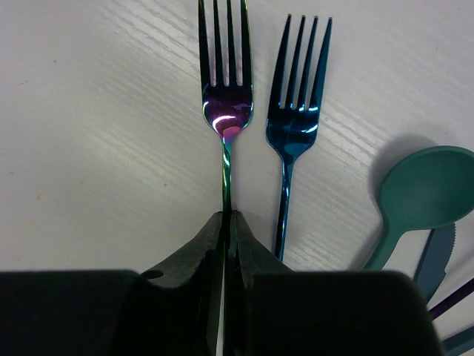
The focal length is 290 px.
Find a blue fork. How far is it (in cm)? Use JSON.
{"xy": [292, 125], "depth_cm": 13.3}
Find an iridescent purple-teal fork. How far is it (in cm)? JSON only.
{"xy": [227, 104], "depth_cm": 13.3}
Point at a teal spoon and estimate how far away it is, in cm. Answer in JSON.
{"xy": [426, 192], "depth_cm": 13.1}
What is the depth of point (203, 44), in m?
0.128
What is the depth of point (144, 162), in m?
0.148
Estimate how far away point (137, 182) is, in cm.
15.0
